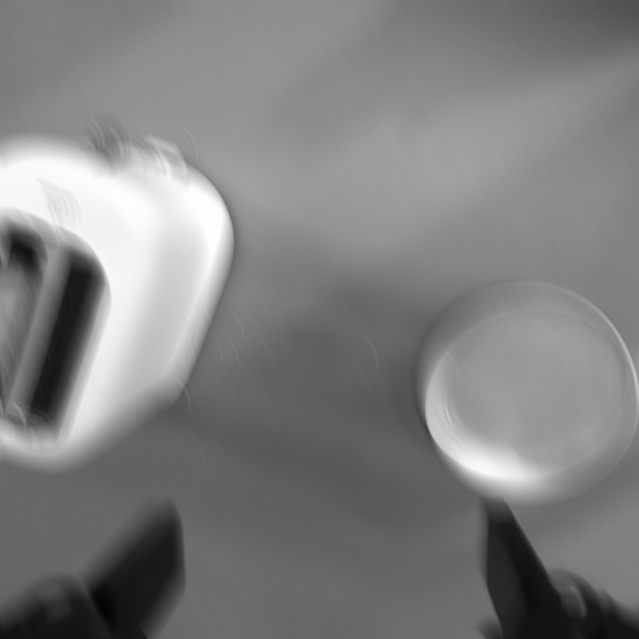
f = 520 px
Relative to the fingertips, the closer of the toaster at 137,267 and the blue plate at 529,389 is the toaster.
